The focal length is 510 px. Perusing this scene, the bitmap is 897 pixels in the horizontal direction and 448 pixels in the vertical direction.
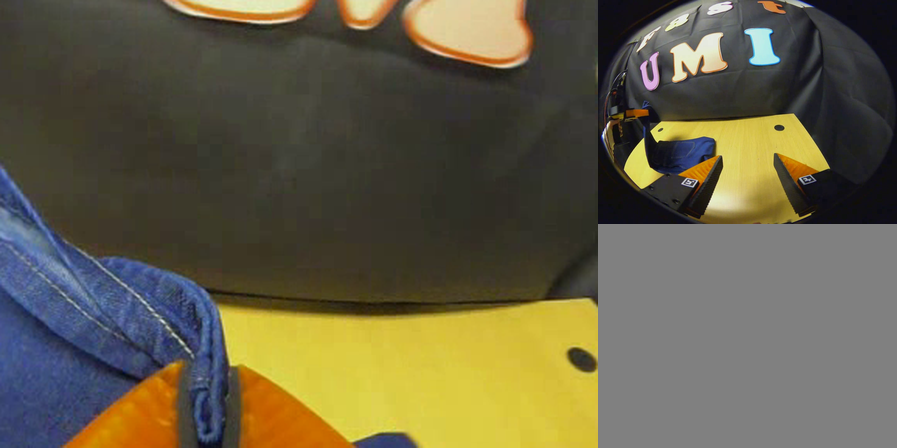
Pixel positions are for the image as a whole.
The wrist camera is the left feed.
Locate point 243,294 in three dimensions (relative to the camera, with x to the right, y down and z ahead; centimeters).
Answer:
(-5.7, 8.4, 51.5)

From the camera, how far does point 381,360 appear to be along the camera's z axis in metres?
0.500

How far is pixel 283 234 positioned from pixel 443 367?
0.244 metres

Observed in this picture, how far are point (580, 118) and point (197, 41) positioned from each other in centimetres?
41.0

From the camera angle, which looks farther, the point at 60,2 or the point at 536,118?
the point at 536,118

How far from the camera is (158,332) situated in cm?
16.3

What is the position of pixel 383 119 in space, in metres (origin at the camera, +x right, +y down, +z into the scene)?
(0.074, -0.099, 0.414)

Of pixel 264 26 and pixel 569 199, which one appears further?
pixel 569 199

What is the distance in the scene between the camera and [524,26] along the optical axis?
1.264ft

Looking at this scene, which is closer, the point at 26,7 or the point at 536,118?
the point at 26,7

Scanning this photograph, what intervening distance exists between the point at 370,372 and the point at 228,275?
0.183m

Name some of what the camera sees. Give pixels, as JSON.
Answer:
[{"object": "jeans", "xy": [5, 328]}]

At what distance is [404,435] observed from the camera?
1.357 feet

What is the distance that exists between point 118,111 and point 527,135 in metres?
0.389

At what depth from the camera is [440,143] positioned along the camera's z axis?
442 millimetres

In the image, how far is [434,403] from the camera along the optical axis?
0.458m

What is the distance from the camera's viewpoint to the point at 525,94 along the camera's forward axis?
16.97 inches

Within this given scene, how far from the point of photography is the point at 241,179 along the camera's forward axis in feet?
1.385
